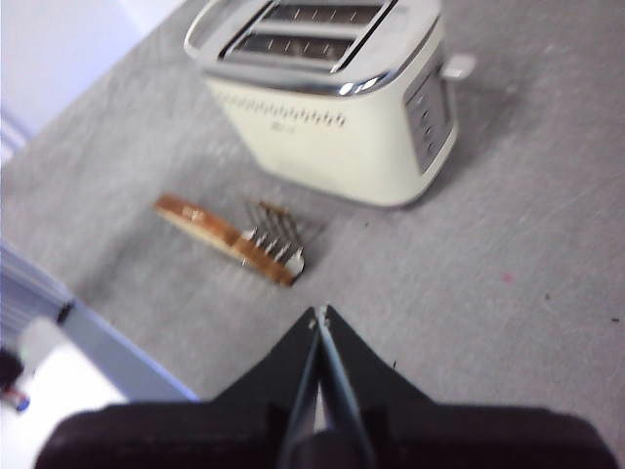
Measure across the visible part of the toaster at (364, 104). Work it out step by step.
Real span ≈ 25.4 cm
Edges: (218, 104), (454, 104)
Span in pixels = 454 − 218 = 236 px
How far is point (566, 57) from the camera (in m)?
0.545
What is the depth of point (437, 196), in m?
0.491
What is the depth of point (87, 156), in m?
0.777
